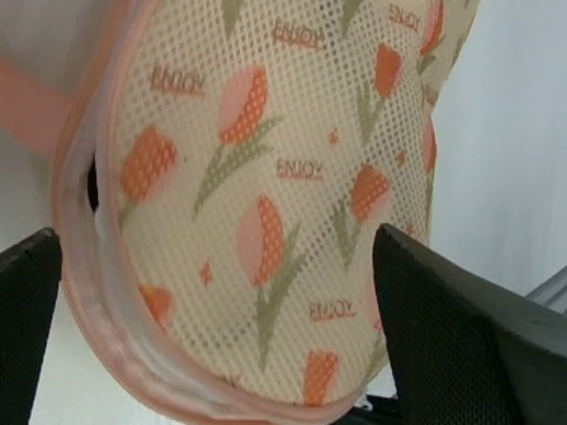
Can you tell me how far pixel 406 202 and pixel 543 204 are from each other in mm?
324

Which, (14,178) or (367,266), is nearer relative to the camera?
(14,178)

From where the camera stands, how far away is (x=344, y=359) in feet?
0.75

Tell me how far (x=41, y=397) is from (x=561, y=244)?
1.684 feet

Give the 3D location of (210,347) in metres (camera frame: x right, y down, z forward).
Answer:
(-0.024, 0.043, 0.190)

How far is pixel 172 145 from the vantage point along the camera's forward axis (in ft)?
0.55

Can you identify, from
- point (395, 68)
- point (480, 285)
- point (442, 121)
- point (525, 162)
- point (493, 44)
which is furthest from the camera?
point (525, 162)

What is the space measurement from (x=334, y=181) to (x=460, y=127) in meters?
0.21

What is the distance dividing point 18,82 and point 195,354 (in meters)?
0.10

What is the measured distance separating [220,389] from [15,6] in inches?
5.42

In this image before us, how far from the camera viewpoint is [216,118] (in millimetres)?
176

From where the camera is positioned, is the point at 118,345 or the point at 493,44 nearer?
the point at 118,345

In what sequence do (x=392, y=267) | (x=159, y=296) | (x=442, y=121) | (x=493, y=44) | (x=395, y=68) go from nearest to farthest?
(x=392, y=267)
(x=159, y=296)
(x=395, y=68)
(x=442, y=121)
(x=493, y=44)

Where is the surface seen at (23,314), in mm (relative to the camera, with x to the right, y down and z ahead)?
(-54, 21, 119)

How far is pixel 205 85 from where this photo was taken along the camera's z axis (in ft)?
0.56

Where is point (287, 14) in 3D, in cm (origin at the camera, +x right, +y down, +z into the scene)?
(0.1, -6.4, 18.9)

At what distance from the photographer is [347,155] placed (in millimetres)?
223

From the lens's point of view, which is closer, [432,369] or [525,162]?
[432,369]

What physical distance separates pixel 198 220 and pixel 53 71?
7.0 centimetres

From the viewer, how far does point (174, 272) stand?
177mm

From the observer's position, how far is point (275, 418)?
207 mm

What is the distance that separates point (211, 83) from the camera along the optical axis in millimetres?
172

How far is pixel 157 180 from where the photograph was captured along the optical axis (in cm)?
16.6
